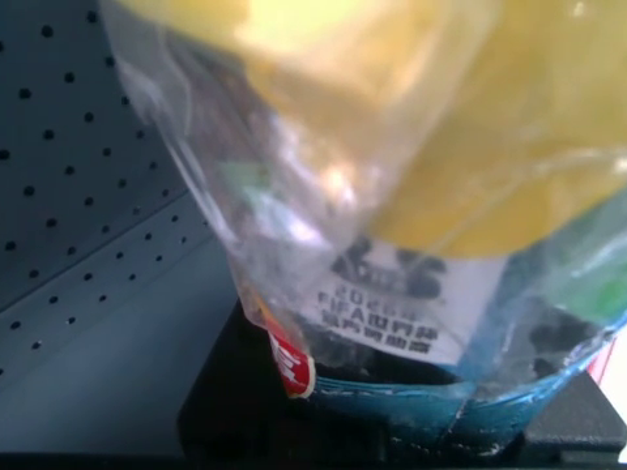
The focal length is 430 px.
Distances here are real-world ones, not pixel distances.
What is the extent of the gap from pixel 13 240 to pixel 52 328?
0.073 m

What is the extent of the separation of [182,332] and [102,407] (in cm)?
8.5

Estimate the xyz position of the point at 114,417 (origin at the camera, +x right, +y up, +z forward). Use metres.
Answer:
(-0.171, -0.157, 0.375)

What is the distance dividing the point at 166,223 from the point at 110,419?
18.0 centimetres

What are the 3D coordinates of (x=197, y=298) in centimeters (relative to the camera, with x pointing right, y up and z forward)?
(-10.5, -5.8, 39.9)

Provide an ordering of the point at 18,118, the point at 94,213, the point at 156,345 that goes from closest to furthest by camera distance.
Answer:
the point at 18,118
the point at 94,213
the point at 156,345

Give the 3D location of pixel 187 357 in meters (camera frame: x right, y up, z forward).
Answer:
(-0.121, -0.118, 0.420)

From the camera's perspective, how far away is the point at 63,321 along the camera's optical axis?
0.305m

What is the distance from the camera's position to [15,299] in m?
0.274

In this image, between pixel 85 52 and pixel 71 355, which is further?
pixel 71 355

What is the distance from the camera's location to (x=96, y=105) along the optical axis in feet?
0.865

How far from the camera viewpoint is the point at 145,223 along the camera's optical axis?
1.071ft

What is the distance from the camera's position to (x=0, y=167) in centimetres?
23.9

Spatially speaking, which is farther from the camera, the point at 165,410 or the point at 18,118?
the point at 165,410

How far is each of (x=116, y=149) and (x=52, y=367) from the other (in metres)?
0.162

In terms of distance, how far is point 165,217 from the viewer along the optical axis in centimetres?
33.8

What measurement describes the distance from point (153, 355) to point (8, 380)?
111 millimetres

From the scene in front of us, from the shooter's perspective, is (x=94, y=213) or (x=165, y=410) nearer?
(x=94, y=213)

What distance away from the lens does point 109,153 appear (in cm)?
28.4

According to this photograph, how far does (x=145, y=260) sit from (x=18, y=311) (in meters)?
0.087

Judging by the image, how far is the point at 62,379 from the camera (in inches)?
12.62

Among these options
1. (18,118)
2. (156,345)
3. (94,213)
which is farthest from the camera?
(156,345)

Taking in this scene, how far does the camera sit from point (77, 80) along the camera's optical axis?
250mm
